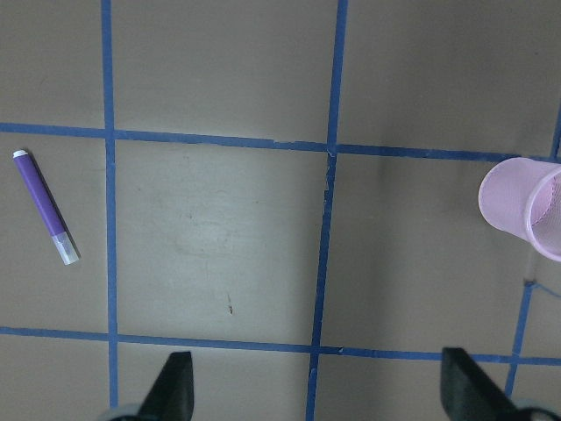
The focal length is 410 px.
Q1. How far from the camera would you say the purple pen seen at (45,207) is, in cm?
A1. about 44.4 cm

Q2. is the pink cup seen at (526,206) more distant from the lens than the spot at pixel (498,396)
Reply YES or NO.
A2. YES

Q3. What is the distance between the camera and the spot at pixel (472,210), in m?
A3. about 0.452 m

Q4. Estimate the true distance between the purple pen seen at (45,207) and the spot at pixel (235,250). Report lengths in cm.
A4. about 21.2 cm

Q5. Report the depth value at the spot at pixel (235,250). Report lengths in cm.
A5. about 46.3 cm

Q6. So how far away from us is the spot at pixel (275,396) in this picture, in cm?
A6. about 49.9 cm

